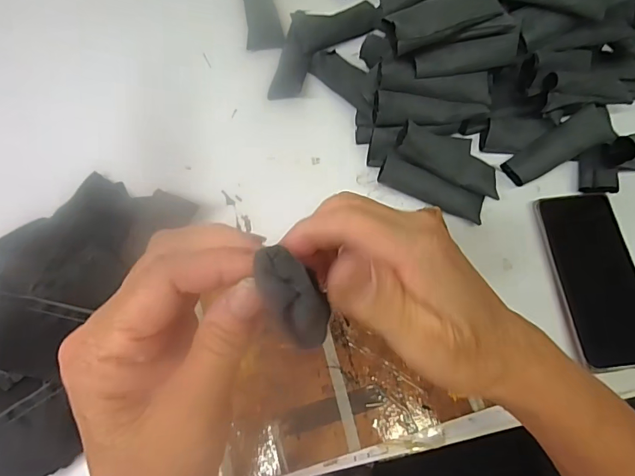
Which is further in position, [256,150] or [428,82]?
[256,150]

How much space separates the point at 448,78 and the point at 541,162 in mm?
126

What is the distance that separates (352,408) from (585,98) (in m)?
0.353

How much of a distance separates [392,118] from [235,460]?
0.317m

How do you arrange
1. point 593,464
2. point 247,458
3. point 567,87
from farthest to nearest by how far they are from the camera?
point 567,87 > point 247,458 > point 593,464

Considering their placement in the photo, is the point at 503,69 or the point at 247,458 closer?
the point at 247,458

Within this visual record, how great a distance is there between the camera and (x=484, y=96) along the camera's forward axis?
1.243ft

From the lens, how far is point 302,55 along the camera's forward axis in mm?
446

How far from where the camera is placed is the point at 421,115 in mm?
391

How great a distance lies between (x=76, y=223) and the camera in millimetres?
401

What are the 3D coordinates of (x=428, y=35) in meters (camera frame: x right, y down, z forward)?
(0.092, -0.168, 0.343)

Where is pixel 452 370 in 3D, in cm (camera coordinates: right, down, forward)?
(5.4, 5.3, 16.9)

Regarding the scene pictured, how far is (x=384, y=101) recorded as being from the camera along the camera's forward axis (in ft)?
1.290

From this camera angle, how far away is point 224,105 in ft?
1.497

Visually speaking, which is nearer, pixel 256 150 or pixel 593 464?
pixel 593 464

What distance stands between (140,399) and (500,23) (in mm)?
382

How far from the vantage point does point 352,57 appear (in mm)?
458

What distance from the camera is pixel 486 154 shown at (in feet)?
1.420

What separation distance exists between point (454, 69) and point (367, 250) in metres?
0.275

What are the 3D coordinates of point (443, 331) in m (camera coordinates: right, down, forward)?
(0.047, 0.035, 0.160)

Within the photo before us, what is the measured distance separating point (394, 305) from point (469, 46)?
12.22 inches

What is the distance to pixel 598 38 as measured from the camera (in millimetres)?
366

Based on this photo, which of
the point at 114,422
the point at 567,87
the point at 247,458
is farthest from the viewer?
the point at 567,87
